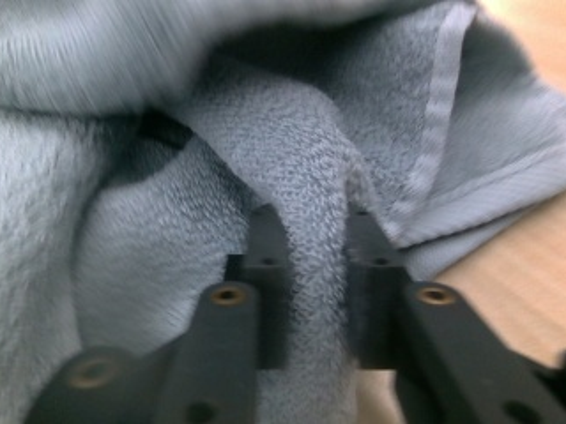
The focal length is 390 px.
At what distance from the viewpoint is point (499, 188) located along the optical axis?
0.137m

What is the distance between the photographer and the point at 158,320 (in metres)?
0.101

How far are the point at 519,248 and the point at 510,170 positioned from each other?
0.093 ft

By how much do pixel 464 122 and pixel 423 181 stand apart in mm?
45

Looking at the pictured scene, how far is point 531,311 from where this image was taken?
12.9cm

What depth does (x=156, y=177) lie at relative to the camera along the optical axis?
0.110 metres

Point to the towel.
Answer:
[6, 257]

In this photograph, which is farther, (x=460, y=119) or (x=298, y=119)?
(x=460, y=119)

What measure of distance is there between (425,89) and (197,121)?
67 millimetres

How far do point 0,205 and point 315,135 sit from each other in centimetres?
7.5

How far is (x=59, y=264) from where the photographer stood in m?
0.093

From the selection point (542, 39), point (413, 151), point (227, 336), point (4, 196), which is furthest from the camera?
point (542, 39)

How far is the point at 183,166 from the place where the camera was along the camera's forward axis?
0.111 meters

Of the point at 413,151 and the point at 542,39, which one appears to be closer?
the point at 413,151

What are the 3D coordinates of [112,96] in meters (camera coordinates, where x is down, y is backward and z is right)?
(-0.029, -0.093, -0.042)

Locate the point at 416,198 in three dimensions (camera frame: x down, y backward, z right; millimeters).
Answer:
(-4, -123, 42)

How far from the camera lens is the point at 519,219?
138 mm

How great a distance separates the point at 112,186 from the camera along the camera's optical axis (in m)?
0.111
